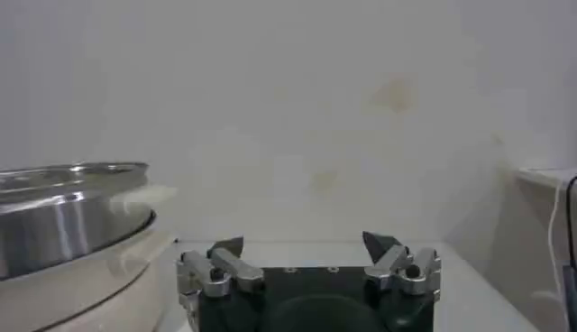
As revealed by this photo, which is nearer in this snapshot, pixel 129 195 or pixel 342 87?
pixel 129 195

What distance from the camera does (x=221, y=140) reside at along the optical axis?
0.669 meters

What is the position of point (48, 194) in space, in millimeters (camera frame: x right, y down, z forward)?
(-217, 22, 259)

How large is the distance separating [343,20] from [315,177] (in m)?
0.333

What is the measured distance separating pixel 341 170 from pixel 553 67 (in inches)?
18.50

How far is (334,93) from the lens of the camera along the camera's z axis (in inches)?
24.71

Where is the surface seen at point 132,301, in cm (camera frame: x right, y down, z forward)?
(-18.4, 15.2, 33.7)

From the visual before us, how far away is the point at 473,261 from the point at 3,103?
118.4 centimetres

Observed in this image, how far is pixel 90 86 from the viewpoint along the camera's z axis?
68.0 centimetres

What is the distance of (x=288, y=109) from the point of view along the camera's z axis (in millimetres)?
643

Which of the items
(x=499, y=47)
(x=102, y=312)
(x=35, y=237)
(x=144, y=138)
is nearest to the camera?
(x=35, y=237)

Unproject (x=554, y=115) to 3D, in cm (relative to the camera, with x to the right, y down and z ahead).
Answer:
(54.7, -11.2, 60.1)

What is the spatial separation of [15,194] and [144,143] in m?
0.466

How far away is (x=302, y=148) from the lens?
0.655 meters

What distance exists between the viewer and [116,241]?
0.312 m

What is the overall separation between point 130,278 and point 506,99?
0.737 m

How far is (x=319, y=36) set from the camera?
1.995ft

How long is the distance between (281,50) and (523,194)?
0.608m

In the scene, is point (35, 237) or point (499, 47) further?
point (499, 47)

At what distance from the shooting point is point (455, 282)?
0.486 meters

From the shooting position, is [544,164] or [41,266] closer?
[41,266]

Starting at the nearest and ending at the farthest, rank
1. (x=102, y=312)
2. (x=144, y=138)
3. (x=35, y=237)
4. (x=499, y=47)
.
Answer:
(x=35, y=237), (x=102, y=312), (x=499, y=47), (x=144, y=138)

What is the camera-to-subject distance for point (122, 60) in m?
0.658
